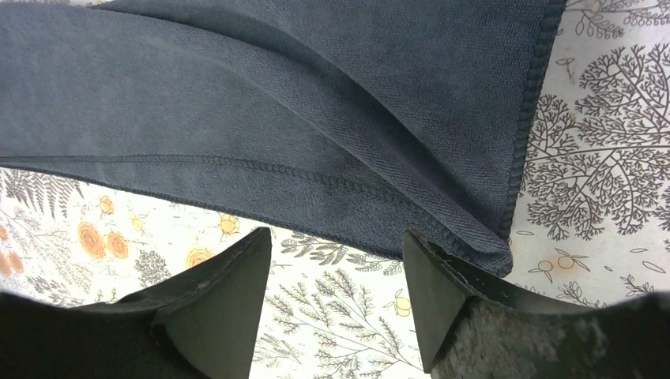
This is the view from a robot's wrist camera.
1. Work out how far pixel (381, 28) is from the camera's viewpoint. Answer in centimetres.
Estimated at 16.4 cm.
2. Range to pixel (13, 209) in centimetres?
Its depth is about 38.3 cm.
3. Work out which of pixel (24, 76) and pixel (430, 97) is closer to the camera.
Pixel (430, 97), it seems.
4. Is pixel (280, 167) located more distant from the camera compared to pixel (423, 308)?
Yes.
5. Checking: how far is pixel (236, 159) from my camera right now in centimetres?
Maybe 22.4 cm.
6. What is the direct line distance between pixel (280, 167) and pixel (430, 97) in centimetres?
It's about 9.7 cm.
7. Not the pixel distance, the real one: how far is pixel (423, 308) from pixel (13, 209) in centimetres?
Close to 48.0 cm.
